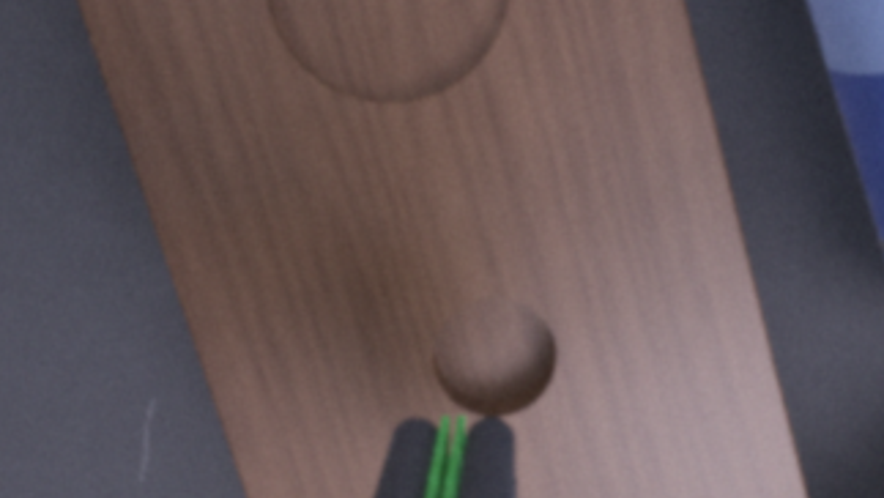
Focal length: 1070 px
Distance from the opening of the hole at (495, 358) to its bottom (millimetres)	7
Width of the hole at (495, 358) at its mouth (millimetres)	19
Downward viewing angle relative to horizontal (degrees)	77
